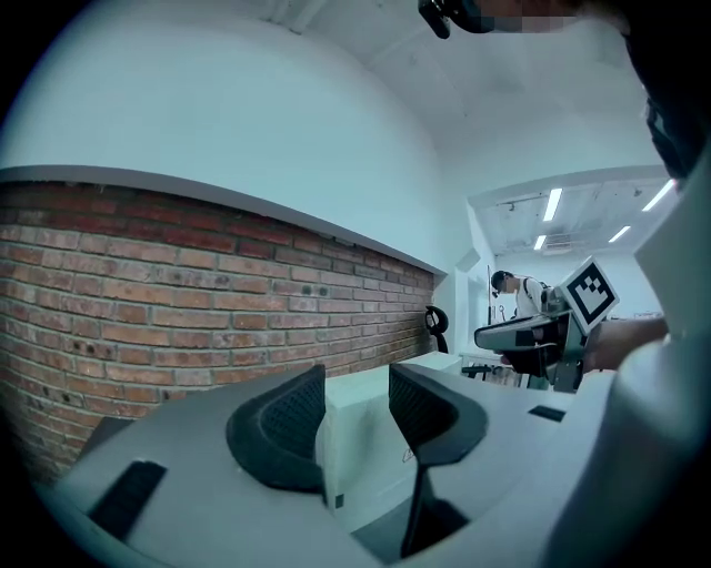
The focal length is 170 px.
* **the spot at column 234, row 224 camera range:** 45.5 cm
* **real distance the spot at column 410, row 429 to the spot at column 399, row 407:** 1.4 cm
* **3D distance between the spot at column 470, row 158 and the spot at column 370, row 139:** 129.9 cm
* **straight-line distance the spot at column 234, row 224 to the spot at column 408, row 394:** 61.6 cm
